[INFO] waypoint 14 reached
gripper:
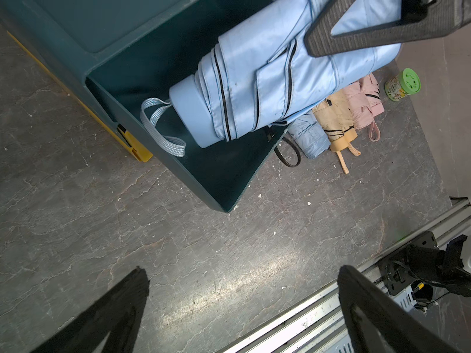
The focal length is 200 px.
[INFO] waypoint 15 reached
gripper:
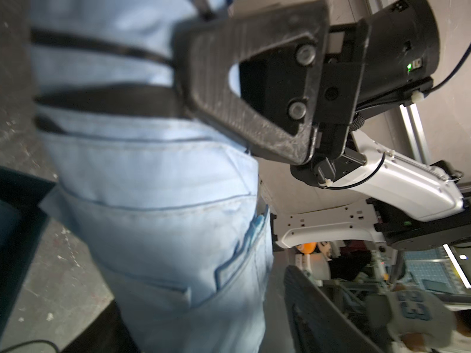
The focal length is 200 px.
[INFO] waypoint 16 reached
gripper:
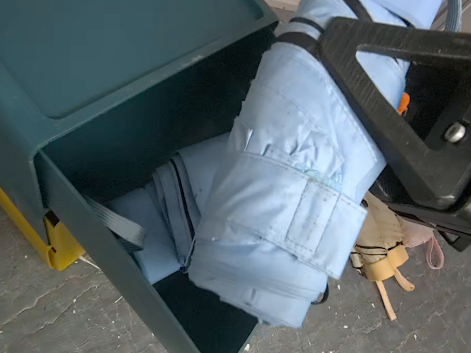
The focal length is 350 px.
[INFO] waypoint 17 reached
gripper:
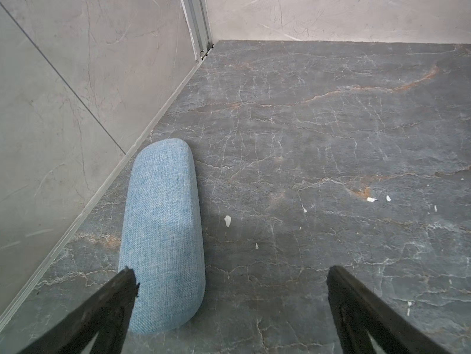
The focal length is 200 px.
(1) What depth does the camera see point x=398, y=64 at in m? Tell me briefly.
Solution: Point x=398, y=64 appears at a camera distance of 0.274 metres.
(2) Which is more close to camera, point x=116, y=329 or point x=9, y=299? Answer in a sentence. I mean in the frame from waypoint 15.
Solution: Of point x=9, y=299 and point x=116, y=329, the one nearer the lens is point x=116, y=329.
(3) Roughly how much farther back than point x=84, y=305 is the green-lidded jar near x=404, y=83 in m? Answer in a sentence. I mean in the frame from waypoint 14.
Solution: Relative to the camera, the green-lidded jar near x=404, y=83 is deeper than point x=84, y=305 by 0.209 metres.
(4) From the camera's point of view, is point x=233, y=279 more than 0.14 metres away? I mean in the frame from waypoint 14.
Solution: yes
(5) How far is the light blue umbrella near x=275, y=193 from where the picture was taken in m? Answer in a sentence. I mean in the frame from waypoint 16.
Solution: Judging by eye, the light blue umbrella near x=275, y=193 is 0.131 metres from the camera.
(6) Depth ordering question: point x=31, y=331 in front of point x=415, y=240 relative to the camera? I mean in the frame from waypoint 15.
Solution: yes
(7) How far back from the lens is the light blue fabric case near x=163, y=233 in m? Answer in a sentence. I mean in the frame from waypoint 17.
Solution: The picture puts the light blue fabric case near x=163, y=233 at a depth of 0.151 metres.
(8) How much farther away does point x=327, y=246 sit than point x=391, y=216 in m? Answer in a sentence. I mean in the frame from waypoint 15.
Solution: Seen from the camera, point x=327, y=246 lies further off than point x=391, y=216 by about 0.612 metres.
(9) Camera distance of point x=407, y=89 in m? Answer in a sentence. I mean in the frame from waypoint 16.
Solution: Relative to the camera, point x=407, y=89 sits at a depth of 0.156 metres.
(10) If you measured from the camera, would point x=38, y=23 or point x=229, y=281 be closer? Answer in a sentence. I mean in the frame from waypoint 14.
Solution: Between point x=229, y=281 and point x=38, y=23, the nearer to the camera turns out to be point x=38, y=23.
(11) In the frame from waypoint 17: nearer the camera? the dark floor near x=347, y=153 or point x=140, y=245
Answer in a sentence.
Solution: Of the two, the dark floor near x=347, y=153 and point x=140, y=245, the one nearest the camera is point x=140, y=245.
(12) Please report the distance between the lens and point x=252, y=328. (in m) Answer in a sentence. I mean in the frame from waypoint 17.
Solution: Seen from the camera, point x=252, y=328 lies at a depth of 0.143 metres.
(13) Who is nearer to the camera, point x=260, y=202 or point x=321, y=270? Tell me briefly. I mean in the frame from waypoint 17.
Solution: Depth-wise, of point x=260, y=202 and point x=321, y=270, the nearer is point x=321, y=270.
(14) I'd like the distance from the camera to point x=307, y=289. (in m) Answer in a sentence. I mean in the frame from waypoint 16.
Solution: From where the picture was taken, point x=307, y=289 is about 0.130 metres away.
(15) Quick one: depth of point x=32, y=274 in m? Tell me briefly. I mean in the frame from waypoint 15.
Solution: Along the camera's viewing axis, point x=32, y=274 is 0.229 metres out.
